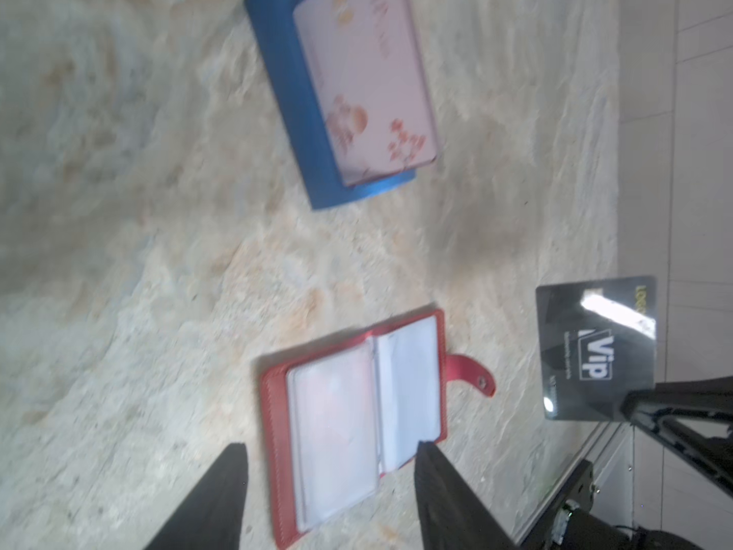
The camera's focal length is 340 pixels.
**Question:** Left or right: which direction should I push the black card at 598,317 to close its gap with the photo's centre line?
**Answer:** left

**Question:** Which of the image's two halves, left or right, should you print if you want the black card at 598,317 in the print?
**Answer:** right

